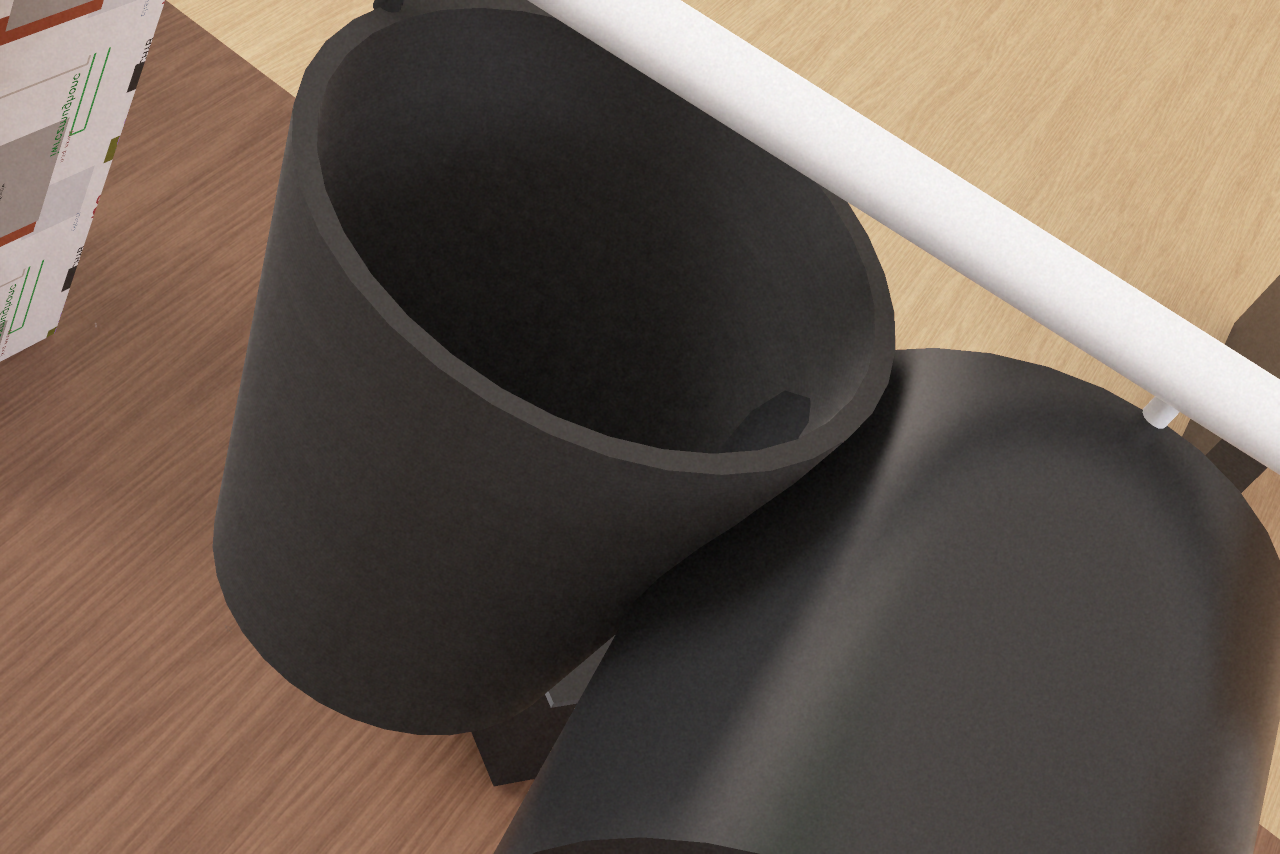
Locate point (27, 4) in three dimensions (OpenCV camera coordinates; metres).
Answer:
(-0.135, -0.093, 0.428)

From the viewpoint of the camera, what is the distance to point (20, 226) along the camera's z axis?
495 millimetres

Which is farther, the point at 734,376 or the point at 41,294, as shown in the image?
the point at 41,294

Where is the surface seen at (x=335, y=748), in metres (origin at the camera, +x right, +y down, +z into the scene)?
(-0.080, 0.084, 0.507)

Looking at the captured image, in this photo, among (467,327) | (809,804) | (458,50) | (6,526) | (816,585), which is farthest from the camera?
(6,526)

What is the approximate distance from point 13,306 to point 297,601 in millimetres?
302

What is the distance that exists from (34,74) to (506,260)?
21.2 cm

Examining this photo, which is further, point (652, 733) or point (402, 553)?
point (402, 553)

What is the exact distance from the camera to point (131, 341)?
1.859ft

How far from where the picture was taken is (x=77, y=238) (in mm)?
525

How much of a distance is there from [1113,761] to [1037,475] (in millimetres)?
39

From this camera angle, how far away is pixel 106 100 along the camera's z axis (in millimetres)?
485

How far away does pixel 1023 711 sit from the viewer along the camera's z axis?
20.6cm

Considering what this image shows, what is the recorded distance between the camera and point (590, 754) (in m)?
0.21

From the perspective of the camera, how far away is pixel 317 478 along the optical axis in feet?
0.77

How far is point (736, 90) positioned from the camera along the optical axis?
23.2 cm

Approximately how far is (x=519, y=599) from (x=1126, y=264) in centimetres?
219.9
